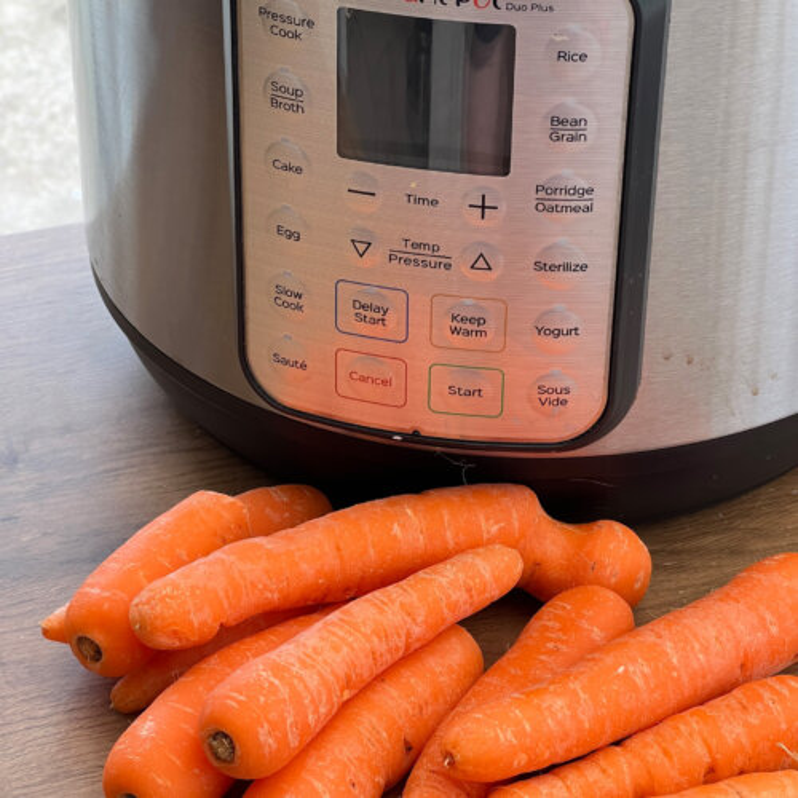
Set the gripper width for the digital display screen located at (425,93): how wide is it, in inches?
Roughly 2.1 in

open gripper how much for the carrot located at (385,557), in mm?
Roughly 27 mm

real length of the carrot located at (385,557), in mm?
Roughly 164 mm

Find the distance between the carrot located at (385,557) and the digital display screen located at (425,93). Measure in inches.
Roughly 6.2 in

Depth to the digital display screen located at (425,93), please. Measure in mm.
Roughly 675 mm

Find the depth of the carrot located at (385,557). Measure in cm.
Roughly 73.9 cm

